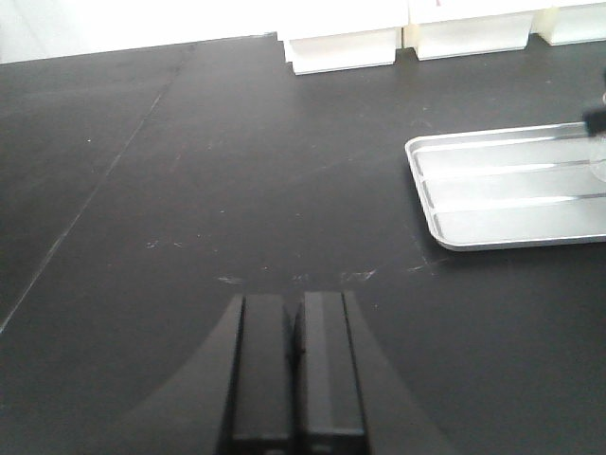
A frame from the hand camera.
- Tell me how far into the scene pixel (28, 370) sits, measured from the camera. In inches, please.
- Close to 11.1 in.
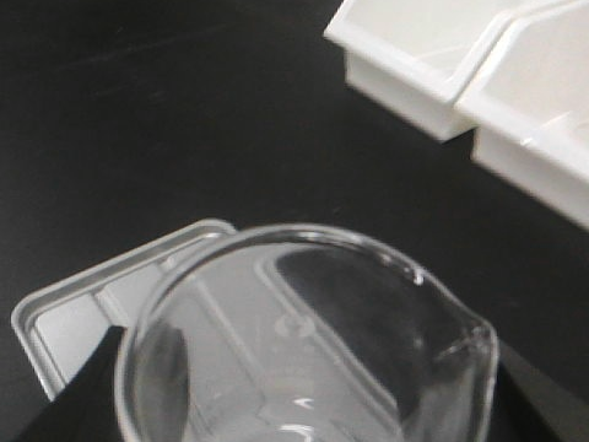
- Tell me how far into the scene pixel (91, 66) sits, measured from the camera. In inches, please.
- Close to 24.8 in.
